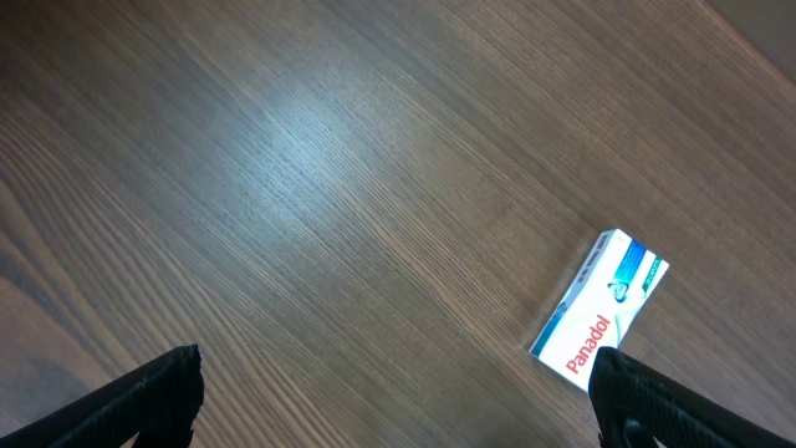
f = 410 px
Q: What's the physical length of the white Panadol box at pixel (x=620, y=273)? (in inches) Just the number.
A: 4.7
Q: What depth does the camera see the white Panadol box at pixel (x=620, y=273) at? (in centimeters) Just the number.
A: 30.9
